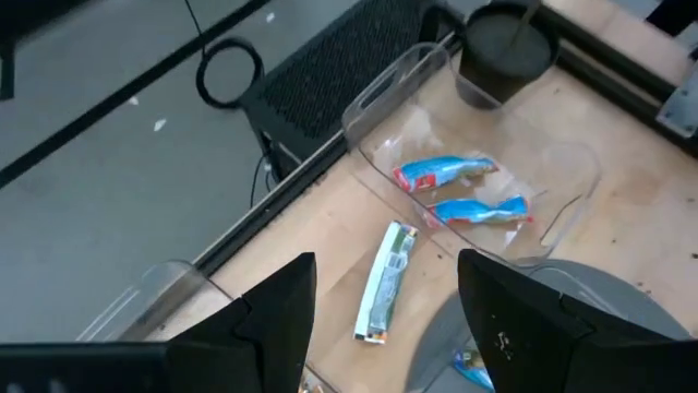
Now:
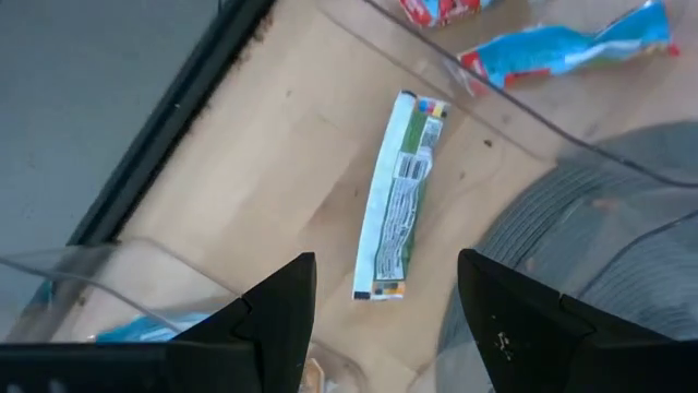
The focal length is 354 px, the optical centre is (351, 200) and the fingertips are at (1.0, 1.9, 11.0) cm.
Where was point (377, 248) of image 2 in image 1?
[372, 307]
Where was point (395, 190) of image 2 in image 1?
[385, 273]
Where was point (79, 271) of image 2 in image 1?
[172, 302]
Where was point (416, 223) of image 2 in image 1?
[396, 296]
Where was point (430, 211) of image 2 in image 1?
[404, 291]
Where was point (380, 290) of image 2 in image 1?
[371, 335]
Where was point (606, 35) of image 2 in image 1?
[497, 207]
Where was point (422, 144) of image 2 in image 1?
[402, 249]
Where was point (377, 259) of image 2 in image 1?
[371, 314]
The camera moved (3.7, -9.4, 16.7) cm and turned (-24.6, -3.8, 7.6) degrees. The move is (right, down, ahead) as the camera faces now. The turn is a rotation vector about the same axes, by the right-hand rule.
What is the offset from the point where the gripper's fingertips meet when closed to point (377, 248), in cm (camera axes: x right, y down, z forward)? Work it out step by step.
Match in image 1: (372, 307)
Lens distortion: small
Corrected for the turn = (372, 307) rotated by (24.6, 3.8, -7.6) degrees = (399, 147)
Shift in y = 147 − 248 = -101 px
Pixels from centre = 147 − 200 = -53 px
Depth = (focal length × move down − pixels from centre × move ahead) / shift = (354 × (-9.4) − (-53) × 16.7) / (-101) = (-3327.6 − (-885.1)) / (-101) = -2442.5 / (-101) = 24.2 cm
Right of the camera = (x − centre x) × depth / focal length = (377 − 351) × 24.2 / 354 = 1.8 cm
Down from the camera = (y − centre y) × depth / focal length = (248 − 200) × 24.2 / 354 = 3.3 cm
Offset = (right, down, depth) − fingertips = (1.8, 3.3, 24.2) − (1.0, 1.9, 11.0) = (0.8, 1.4, 13.2) cm
If I closed now, would that point be between the fingertips? no
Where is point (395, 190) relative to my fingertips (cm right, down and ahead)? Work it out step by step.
Match in image 1: (385, 273)
Lens distortion: small
Corrected for the turn = (385, 273) rotated by (24.6, 3.8, -7.6) degrees = (409, 112)
Shift in y = 112 − 190 = -78 px
Pixels from centre = 112 − 200 = -88 px
Depth = (focal length × move down − pixels from centre × move ahead) / shift = (354 × (-9.4) − (-88) × 16.7) / (-78) = (-3327.6 − (-1469.6)) / (-78) = -1858 / (-78) = 23.8 cm
Right of the camera = (x − centre x) × depth / focal length = (395 − 351) × 23.8 / 354 = 3.0 cm
Down from the camera = (y − centre y) × depth / focal length = (190 − 200) × 23.8 / 354 = -0.7 cm
Offset = (right, down, depth) − fingertips = (3.0, -0.7, 23.8) − (1.0, 1.9, 11.0) = (2.0, -2.6, 12.8) cm
If I closed now, would that point be between the fingertips? no
